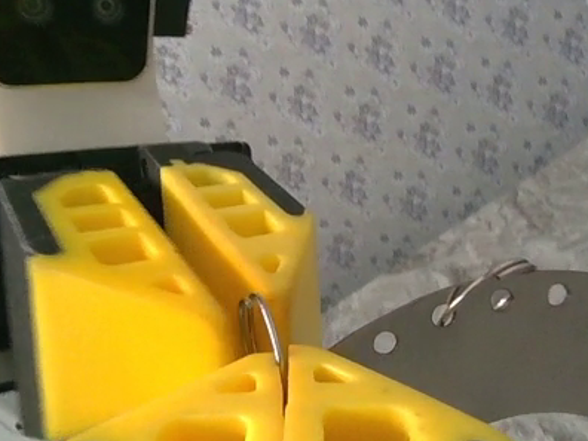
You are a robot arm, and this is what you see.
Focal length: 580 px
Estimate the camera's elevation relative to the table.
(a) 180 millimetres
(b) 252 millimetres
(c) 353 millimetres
c
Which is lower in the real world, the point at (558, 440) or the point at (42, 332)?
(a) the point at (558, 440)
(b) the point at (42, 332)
a
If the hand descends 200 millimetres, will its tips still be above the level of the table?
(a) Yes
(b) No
a
